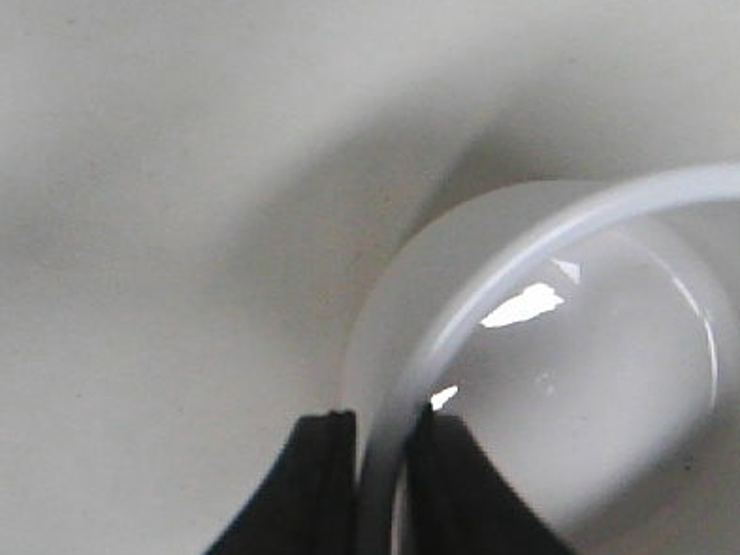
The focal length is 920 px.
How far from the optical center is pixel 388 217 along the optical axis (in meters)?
0.199

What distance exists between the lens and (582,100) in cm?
20.2

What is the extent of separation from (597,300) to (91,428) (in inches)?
4.29

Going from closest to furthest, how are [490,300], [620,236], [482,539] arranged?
[482,539] → [490,300] → [620,236]

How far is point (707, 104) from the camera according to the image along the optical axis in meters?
0.204

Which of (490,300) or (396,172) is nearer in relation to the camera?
(490,300)

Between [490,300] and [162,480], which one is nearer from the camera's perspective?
[490,300]

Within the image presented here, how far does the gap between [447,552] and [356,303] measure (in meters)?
0.114

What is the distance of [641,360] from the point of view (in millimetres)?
194

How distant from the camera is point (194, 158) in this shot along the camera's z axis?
0.640 ft

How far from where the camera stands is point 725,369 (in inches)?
7.52

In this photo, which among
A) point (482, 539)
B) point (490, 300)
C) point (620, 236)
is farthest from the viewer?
point (620, 236)

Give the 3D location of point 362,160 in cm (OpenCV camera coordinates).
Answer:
(-0.2, -2.5, 19.8)

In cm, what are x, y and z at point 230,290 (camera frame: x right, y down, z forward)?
(-3.0, 0.3, 19.6)

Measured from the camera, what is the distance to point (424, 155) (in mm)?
200

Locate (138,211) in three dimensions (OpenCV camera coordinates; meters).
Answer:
(-0.049, -0.014, 0.194)

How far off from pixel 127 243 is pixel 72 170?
1.9cm

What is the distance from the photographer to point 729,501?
0.606 ft

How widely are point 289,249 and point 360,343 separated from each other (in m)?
0.025

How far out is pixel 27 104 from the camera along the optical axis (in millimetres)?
191

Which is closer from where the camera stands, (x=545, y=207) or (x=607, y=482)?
(x=545, y=207)

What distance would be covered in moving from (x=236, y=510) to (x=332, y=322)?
0.147 ft

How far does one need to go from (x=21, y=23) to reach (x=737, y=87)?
0.154m
